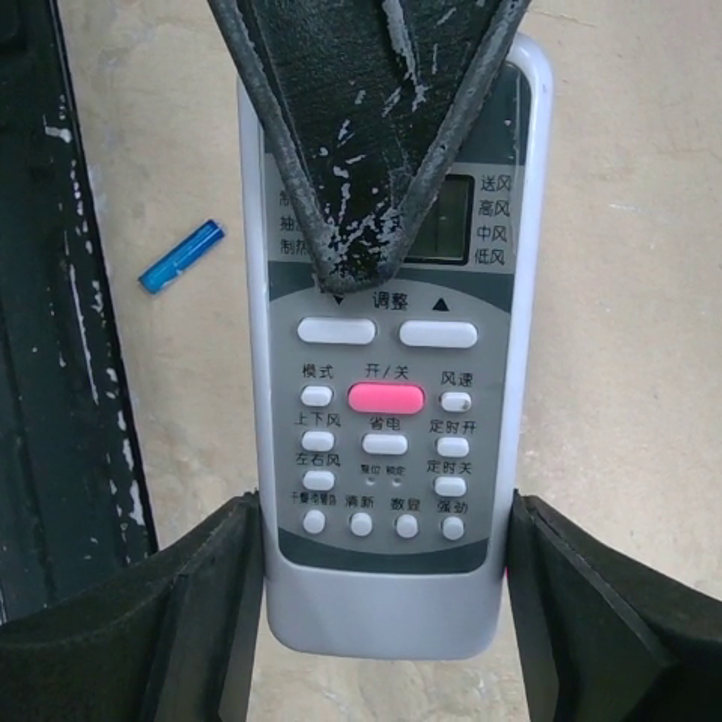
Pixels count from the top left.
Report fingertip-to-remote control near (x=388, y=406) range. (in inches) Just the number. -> 1.6
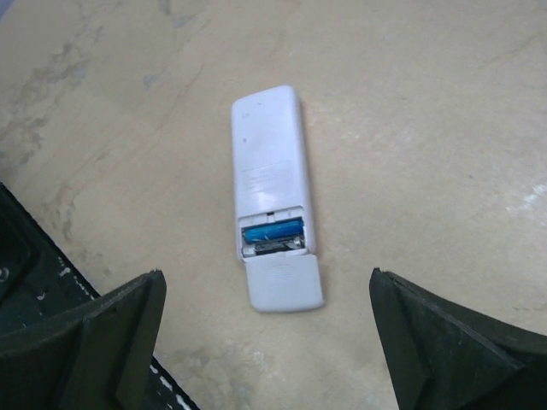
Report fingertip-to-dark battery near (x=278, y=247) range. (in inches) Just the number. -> 3.9
